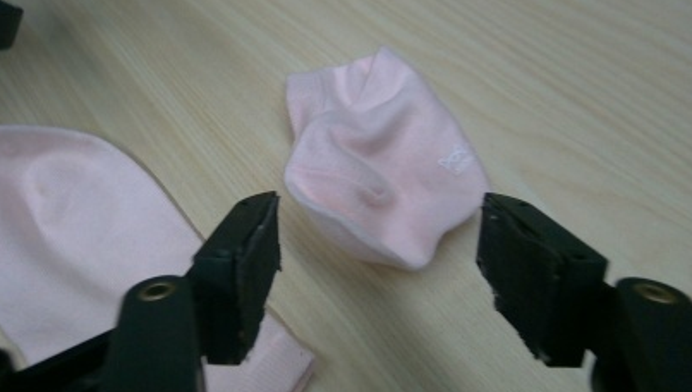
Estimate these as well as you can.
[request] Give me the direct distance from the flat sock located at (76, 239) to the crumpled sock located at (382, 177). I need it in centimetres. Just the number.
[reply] 13.6
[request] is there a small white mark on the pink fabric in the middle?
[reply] Yes, there's a small white mark on its right side.
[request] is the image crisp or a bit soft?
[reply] It's a bit soft, with fine detail blurred.
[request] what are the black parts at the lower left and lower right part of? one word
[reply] Gripper
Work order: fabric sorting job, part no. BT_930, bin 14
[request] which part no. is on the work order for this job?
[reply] BT_930
